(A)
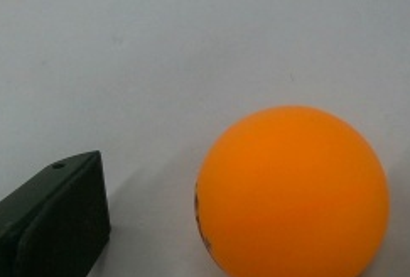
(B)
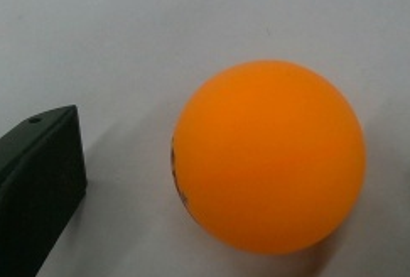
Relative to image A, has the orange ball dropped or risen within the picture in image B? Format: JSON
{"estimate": "risen"}
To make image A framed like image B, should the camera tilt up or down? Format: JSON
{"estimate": "down"}
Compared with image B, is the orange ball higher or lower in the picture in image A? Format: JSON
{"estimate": "lower"}
